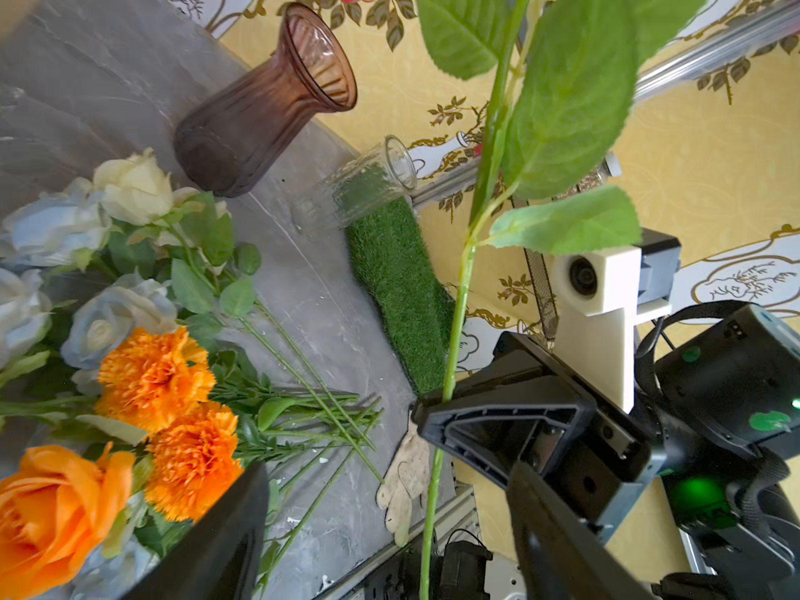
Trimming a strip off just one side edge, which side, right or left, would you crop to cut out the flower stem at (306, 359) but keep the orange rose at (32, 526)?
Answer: right
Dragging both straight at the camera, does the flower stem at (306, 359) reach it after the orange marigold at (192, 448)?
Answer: yes
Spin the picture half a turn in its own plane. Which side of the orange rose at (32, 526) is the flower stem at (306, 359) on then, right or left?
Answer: left
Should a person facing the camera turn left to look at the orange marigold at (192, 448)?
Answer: no
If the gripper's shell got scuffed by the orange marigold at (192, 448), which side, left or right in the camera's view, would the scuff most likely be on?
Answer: left
